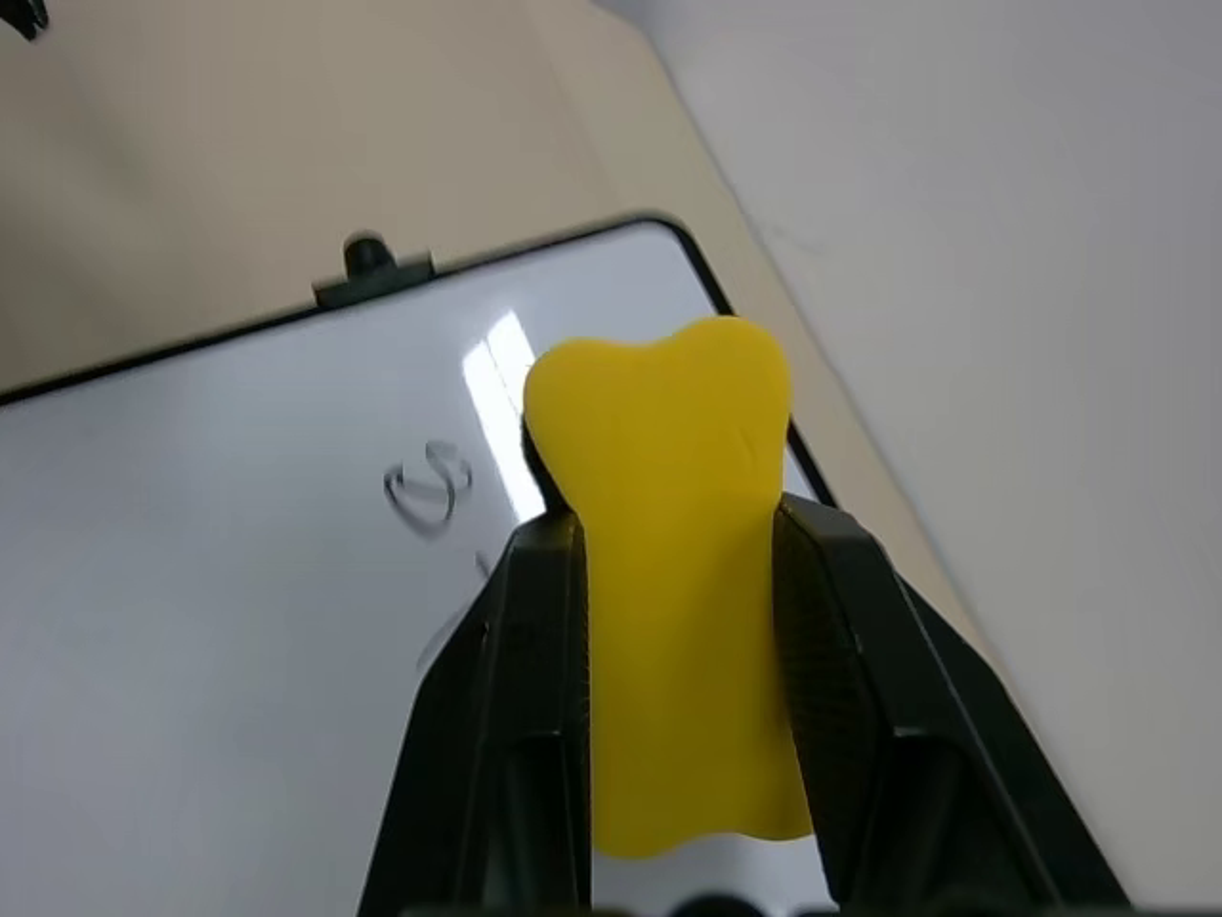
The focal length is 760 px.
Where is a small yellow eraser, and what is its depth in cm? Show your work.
Position in the image: (659, 438)
Endpoints: (650, 347), (711, 832)
Size in the image = √((711 − 650)² + (832 − 347)²) = 489 px
Real size ≈ 6.1 cm
Depth = focal length × real size ÷ size in the image = 760 × 6.1 ÷ 489 = 9.5 cm
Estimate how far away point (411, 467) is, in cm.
19.0
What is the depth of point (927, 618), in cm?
7.0
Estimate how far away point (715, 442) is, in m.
0.097
